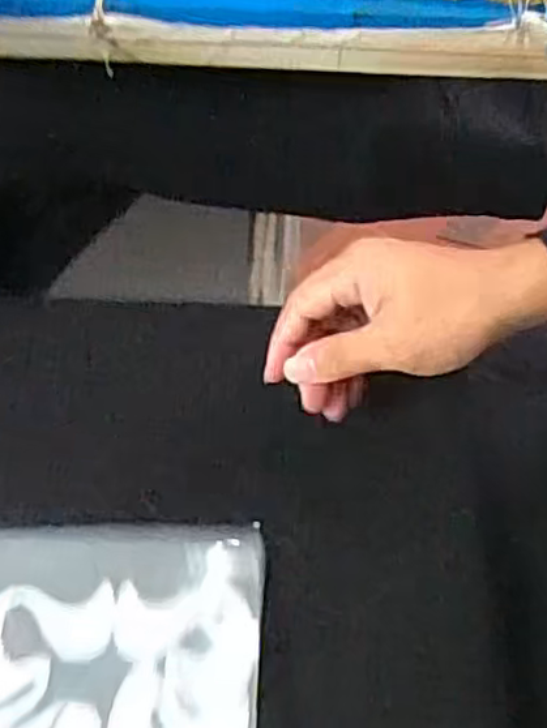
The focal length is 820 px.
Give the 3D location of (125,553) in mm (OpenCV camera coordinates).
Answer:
(-73, 90, 456)

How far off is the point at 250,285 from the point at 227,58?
19.1cm

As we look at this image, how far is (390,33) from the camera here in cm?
47.4

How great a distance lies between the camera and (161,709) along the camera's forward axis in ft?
1.39

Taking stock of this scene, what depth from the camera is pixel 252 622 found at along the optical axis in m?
0.44

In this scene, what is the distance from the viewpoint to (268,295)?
2.086 feet

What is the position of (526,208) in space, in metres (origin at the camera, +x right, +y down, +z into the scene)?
(0.212, -0.133, 0.660)

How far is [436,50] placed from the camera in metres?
0.49

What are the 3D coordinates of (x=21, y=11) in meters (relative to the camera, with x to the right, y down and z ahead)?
(-0.154, -0.217, 0.476)

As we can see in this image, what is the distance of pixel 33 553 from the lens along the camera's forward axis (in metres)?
0.46

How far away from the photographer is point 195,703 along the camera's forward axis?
1.390 ft

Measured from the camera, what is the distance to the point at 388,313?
402mm

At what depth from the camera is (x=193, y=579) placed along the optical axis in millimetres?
446
